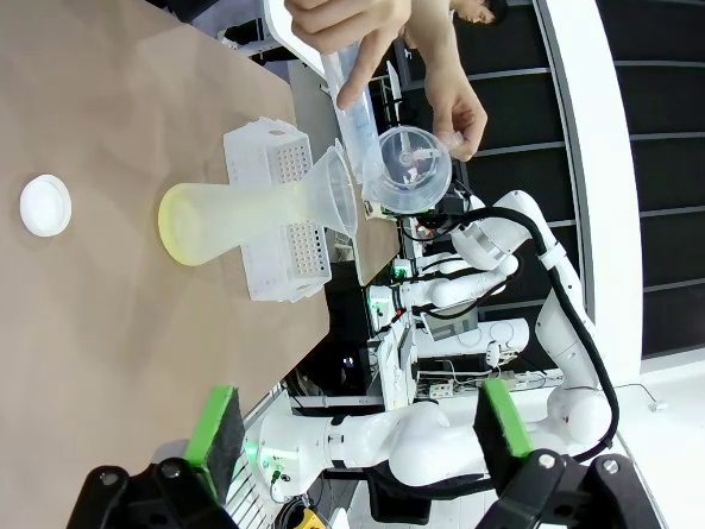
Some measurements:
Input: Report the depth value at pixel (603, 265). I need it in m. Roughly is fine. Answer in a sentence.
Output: That's 4.0 m.
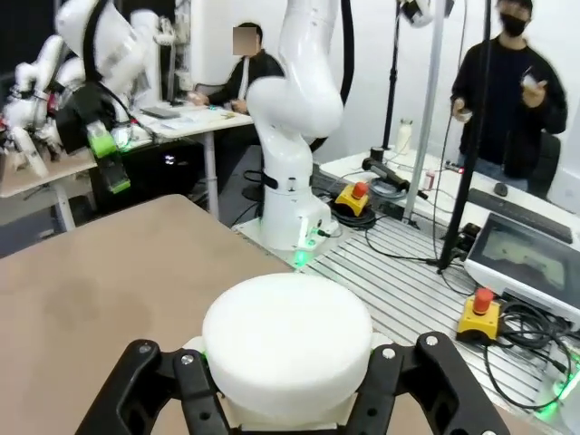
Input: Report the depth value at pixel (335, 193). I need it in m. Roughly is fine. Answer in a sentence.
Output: That's 1.0 m.
